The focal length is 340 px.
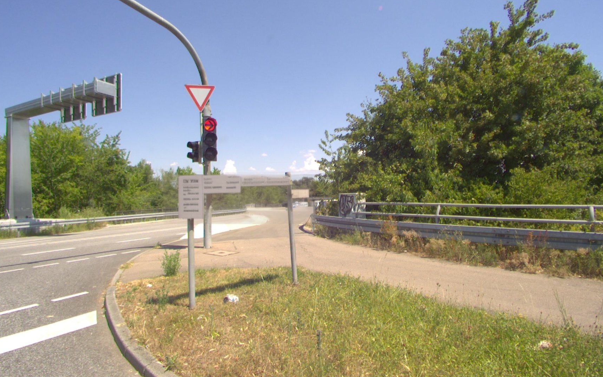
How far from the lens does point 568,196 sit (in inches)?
273

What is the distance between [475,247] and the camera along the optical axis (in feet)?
23.2

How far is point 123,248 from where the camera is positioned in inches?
415

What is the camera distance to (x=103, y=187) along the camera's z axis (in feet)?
110

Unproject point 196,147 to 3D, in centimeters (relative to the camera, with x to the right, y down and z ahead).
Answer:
(-294, -110, 969)

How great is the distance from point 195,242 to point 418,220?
22.0 ft

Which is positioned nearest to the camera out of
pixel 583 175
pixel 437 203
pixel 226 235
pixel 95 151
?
pixel 437 203

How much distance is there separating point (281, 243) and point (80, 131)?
28.9 meters

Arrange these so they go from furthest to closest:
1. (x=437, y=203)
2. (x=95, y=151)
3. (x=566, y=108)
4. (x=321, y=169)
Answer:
1. (x=95, y=151)
2. (x=321, y=169)
3. (x=566, y=108)
4. (x=437, y=203)

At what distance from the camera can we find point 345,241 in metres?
9.59

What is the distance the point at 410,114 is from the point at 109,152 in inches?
1171

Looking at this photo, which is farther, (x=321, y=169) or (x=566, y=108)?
(x=321, y=169)

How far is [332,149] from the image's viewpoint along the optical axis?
19.0m

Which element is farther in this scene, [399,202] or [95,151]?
[95,151]

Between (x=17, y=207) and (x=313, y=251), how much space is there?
23817 mm

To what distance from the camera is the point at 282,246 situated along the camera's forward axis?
9.19m

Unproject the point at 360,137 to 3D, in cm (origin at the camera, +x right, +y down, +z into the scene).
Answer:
(197, -164, 1160)

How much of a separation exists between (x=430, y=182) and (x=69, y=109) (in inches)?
876

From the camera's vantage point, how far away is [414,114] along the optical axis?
11.3 meters

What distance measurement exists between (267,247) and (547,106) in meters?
7.92

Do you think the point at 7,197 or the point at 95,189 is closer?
the point at 7,197

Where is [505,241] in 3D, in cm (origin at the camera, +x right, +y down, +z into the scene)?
(383, 96, 647)

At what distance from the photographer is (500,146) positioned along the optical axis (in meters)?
8.69
